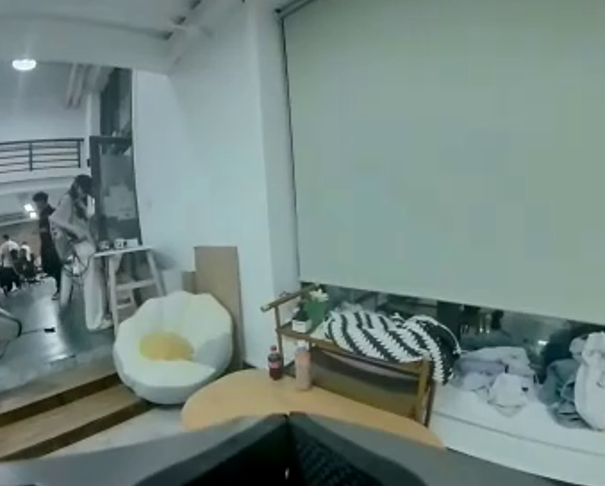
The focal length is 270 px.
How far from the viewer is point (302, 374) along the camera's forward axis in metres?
1.021

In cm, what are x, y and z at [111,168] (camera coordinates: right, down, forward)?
(-265.2, -112.4, 333.1)

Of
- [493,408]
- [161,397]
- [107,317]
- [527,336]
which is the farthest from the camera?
[107,317]

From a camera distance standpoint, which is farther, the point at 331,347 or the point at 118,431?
the point at 118,431

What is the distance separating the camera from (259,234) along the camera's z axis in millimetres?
1678

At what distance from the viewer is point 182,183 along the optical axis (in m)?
2.282

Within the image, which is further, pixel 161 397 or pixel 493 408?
pixel 161 397

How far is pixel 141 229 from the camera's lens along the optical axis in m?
3.169

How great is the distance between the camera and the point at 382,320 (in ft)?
3.684

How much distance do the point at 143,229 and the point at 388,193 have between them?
2.997m

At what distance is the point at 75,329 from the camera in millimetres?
2255

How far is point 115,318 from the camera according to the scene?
6.694ft

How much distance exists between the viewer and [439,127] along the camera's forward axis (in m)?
1.134

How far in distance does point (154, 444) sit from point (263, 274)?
1.655m

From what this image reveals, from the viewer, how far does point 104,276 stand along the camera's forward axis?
2.216 meters

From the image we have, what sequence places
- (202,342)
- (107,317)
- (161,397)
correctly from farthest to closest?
(107,317), (202,342), (161,397)

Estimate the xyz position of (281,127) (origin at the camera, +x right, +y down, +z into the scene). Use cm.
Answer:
(-13.0, -72.6, 167.1)

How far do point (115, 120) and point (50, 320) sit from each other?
2899 mm

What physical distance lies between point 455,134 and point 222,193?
1.478m

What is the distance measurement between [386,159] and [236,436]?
1403mm

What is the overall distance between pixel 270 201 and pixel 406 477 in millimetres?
1612

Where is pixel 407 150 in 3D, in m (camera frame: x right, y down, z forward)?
(0.497, -0.445, 1.243)
